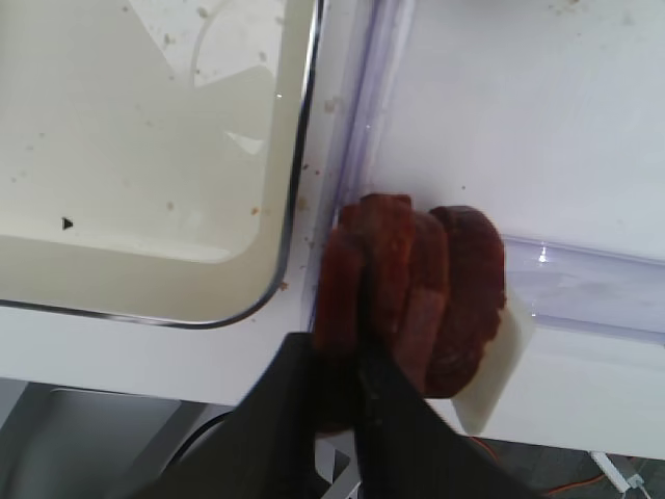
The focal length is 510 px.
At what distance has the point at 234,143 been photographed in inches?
6.42

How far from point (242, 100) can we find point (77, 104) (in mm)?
50

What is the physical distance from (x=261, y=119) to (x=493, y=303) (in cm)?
8.8

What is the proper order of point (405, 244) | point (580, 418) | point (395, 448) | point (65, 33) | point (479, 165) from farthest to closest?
1. point (580, 418)
2. point (479, 165)
3. point (65, 33)
4. point (405, 244)
5. point (395, 448)

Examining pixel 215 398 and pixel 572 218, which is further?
pixel 215 398

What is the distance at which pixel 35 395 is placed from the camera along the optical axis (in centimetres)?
41.4

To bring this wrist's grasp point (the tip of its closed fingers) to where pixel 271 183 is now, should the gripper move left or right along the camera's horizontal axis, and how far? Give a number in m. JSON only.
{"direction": "left", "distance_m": 0.021}

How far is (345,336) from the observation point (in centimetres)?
10.9

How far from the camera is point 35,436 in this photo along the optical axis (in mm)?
393

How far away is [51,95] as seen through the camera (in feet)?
0.507

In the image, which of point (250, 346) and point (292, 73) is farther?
point (250, 346)

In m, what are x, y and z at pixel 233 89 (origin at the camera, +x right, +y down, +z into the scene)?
(-0.031, -0.044, 0.155)

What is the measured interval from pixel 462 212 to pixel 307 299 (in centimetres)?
7.4

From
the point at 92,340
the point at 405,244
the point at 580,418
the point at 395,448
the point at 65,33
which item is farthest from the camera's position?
the point at 580,418

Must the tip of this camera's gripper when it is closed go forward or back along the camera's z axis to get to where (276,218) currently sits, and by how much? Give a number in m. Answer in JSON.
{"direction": "forward", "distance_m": 0.056}

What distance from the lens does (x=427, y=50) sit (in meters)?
0.152

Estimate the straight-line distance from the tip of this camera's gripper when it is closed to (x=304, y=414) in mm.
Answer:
22

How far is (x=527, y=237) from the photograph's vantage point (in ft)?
0.598

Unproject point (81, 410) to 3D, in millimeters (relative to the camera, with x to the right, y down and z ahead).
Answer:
(-214, 149, 432)

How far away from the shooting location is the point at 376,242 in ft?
0.411

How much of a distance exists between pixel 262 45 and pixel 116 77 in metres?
0.045

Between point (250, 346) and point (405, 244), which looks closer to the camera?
point (405, 244)

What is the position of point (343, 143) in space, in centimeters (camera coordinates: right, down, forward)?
(0.3, -2.9, 16.5)

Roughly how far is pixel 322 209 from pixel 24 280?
10.0 centimetres

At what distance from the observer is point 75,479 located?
41.9 centimetres

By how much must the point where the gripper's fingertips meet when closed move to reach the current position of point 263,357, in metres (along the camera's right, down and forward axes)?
(-0.029, 0.017, 0.087)

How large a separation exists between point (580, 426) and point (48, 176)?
23.7cm
